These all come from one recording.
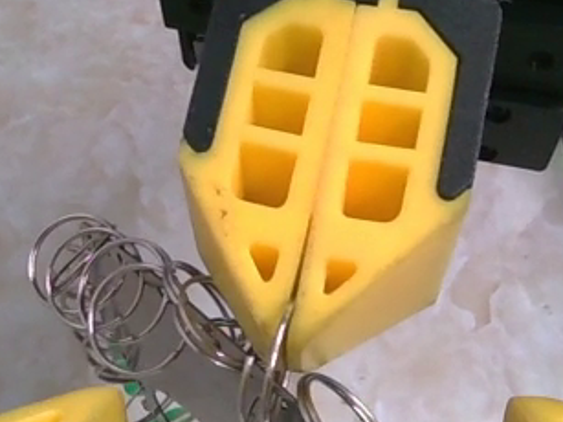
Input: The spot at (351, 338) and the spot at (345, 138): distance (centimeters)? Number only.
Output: 3.4
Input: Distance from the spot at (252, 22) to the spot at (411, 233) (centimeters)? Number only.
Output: 4.7
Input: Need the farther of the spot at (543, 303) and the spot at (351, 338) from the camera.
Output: spot at (543, 303)
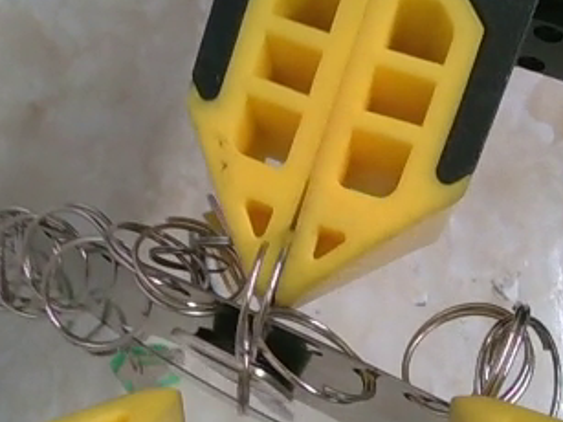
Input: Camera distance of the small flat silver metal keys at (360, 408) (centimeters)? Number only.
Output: 12.6
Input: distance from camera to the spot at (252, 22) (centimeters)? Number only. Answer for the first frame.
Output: 12.8
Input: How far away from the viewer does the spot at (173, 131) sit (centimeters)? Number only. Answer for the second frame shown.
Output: 39.2
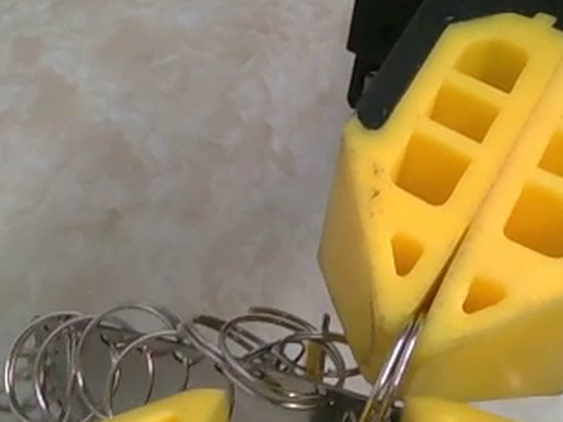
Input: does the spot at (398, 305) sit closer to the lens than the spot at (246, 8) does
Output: Yes
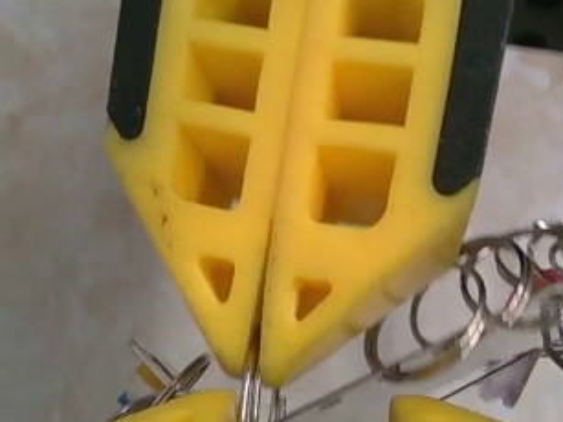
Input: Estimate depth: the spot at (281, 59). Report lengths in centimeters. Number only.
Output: 9.2
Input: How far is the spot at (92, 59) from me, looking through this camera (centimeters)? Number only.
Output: 40.2
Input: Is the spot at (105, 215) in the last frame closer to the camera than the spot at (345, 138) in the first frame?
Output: No
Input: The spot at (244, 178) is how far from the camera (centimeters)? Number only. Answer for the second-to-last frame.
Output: 46.4
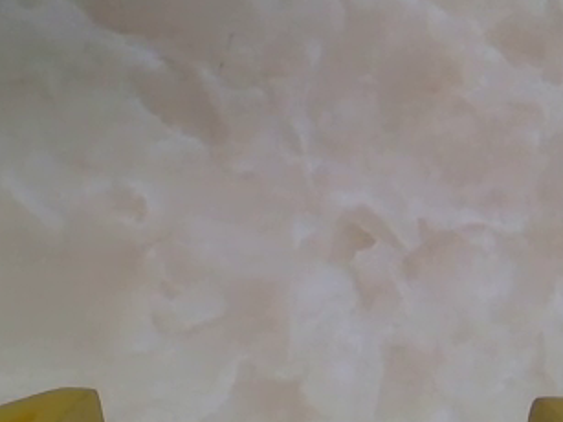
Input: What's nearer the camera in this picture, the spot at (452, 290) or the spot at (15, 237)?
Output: spot at (15, 237)
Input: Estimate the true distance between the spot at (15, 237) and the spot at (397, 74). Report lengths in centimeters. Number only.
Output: 11.7
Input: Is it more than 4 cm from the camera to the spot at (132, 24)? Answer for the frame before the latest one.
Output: Yes
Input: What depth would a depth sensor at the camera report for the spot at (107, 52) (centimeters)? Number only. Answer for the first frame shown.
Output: 55.4
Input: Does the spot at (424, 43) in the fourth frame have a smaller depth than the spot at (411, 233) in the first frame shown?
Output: Yes
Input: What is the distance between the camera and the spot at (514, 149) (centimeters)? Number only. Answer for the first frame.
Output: 17.7
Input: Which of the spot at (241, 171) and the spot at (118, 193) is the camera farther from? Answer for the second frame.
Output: spot at (118, 193)
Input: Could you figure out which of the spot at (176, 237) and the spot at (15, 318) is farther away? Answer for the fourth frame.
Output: spot at (15, 318)
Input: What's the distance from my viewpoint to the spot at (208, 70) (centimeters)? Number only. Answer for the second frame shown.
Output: 12.3
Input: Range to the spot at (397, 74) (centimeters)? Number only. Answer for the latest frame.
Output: 21.7
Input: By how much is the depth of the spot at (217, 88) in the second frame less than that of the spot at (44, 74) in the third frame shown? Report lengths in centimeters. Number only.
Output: 40.2
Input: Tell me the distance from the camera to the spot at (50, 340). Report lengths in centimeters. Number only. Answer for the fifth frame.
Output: 18.3
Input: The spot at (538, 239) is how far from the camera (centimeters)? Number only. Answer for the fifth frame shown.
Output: 24.2
